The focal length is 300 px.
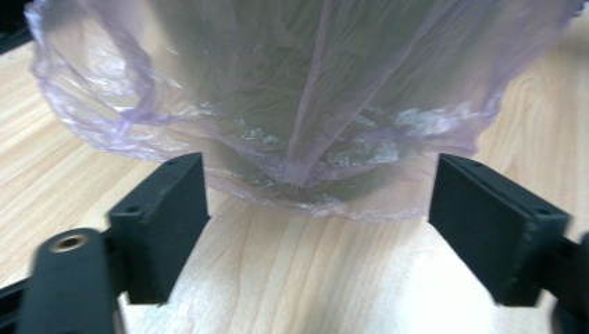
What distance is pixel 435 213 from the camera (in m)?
0.093

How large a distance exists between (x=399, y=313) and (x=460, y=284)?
0.040 meters

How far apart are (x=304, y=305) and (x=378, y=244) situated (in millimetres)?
56

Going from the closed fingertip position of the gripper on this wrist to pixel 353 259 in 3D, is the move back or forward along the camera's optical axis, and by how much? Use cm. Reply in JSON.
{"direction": "forward", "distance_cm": 6.0}

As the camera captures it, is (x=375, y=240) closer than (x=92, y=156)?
Yes

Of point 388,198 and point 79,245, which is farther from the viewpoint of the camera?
point 388,198

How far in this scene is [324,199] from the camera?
19.6 cm

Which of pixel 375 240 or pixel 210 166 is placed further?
pixel 210 166

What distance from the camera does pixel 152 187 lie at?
75mm

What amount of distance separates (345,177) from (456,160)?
11.2 cm

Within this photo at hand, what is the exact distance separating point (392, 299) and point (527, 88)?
0.798 feet

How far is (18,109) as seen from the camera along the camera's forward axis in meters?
0.260

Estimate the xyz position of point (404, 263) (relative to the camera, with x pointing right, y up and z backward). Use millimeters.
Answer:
(63, -55, -172)

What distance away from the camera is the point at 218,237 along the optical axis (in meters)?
0.183

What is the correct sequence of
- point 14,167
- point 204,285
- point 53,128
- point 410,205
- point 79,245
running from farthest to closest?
point 53,128 > point 14,167 > point 410,205 > point 204,285 > point 79,245

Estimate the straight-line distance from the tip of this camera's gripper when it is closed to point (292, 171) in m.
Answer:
0.081

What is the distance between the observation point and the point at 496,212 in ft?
0.228

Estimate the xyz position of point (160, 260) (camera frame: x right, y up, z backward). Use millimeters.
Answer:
(-31, -21, -69)

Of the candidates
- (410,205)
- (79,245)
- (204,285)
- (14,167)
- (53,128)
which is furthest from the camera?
(53,128)

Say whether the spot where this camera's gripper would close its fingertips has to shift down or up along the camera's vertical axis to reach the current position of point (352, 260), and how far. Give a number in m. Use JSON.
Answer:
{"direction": "down", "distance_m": 0.046}

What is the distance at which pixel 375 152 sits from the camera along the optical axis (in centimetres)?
19.5

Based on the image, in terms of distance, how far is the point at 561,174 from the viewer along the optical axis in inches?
8.31

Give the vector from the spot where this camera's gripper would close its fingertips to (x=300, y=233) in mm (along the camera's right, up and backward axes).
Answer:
(-6, -33, -71)

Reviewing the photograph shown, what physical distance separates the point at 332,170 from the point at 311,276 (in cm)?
6.7

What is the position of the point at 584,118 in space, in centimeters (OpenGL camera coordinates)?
(23.8, 4.0, -24.7)

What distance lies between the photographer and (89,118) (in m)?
0.225
